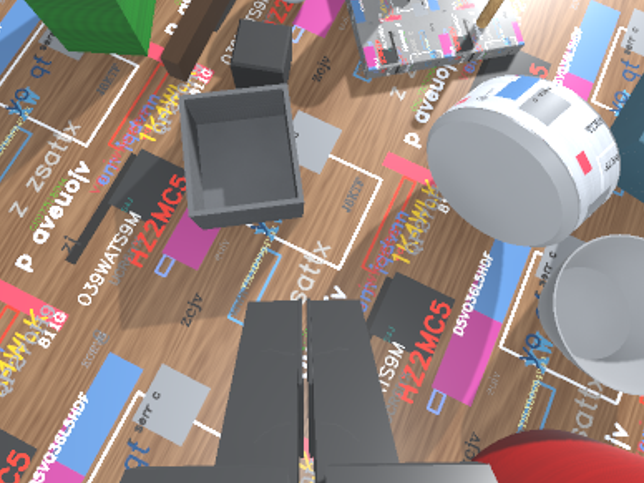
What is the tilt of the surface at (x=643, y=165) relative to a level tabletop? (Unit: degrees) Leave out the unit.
90
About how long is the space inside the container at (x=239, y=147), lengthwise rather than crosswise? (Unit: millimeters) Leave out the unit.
65
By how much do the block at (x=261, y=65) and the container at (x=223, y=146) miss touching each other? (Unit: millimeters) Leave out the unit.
7
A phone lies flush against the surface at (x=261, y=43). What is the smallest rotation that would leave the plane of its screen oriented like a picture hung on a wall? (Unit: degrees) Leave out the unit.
90
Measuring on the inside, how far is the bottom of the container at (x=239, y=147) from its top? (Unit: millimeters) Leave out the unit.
28
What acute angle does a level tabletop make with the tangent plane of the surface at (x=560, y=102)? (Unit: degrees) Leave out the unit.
13
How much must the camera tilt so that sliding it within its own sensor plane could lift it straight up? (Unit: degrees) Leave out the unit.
78
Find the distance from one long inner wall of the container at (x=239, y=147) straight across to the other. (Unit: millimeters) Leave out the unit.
56
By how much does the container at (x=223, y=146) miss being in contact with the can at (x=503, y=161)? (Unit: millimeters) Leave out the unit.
72
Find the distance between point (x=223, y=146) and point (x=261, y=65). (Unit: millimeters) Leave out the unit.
53
